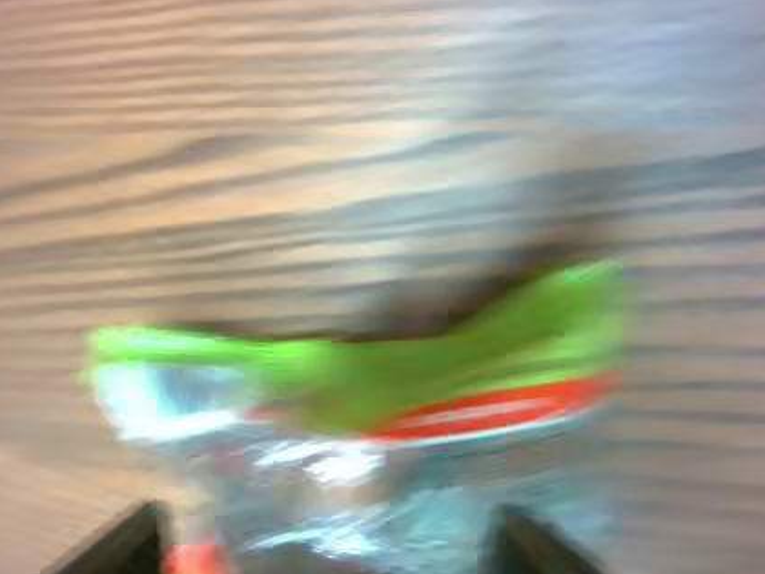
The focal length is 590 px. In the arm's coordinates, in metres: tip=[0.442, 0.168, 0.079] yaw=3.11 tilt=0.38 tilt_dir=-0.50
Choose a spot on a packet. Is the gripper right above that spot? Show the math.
Packet: at (359, 445)
Spot straight below the gripper: (406, 398)
Gap right in the picture ≈ -0.012 m
Gap up in the picture ≈ -0.014 m
Picture right, in the arm's axes = (cos(yaw), sin(yaw)) = (cos(3.11), sin(3.11)) = (-1.000, 0.032)
Picture up, in the arm's axes = (-sin(yaw), cos(yaw)) = (-0.032, -1.000)
Move = gap right · picture right + gap up · picture up = -0.012 · (-1.000, 0.032) + (-0.014) · (-0.032, -1.000) = (0.012, 0.014) m
Target = tip + move = (0.442, 0.168) + (0.012, 0.014) = (0.454, 0.182) m
Length of the move = √(0.012² + 0.014²) = 0.018 m
Lined up (within 0.02 m)? 0.018 < 0.02, so yes
